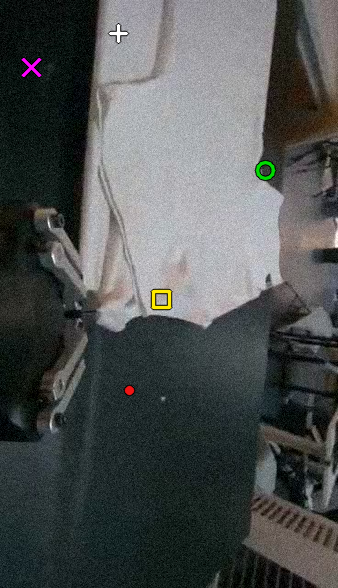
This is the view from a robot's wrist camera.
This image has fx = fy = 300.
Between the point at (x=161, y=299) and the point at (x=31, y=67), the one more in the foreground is the point at (x=31, y=67).
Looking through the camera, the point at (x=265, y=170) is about 21 inches away.
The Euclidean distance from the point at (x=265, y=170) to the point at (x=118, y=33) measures 14 inches.
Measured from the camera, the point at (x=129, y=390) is 12 inches away.
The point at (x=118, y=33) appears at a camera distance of 10 inches.
